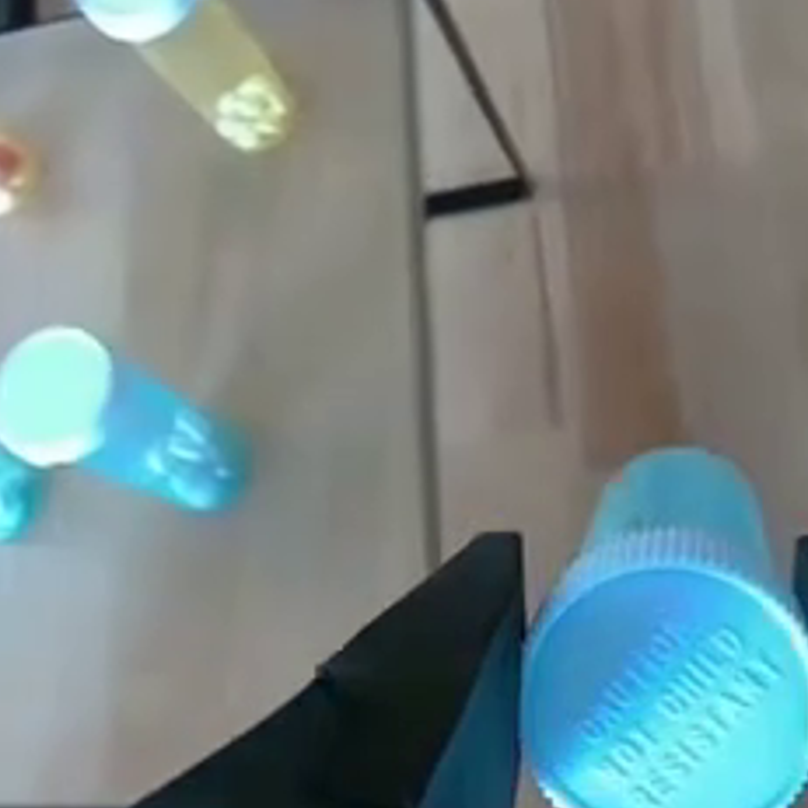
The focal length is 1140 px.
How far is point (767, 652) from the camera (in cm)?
8.6
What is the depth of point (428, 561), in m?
0.260
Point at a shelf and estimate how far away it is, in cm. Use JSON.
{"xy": [204, 627], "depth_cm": 26.6}
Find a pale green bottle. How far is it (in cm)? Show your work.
Position in the image: (669, 673)
Edges: (522, 713), (796, 609)
Size in the image = sqrt((796 - 522)**2 + (713 - 609)**2) = 293 px
Real size ~ 2.3 cm
Depth = focal length * real size / size in the image = 1140 * 2.3 / 293 = 8.9 cm
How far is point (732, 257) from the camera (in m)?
0.423
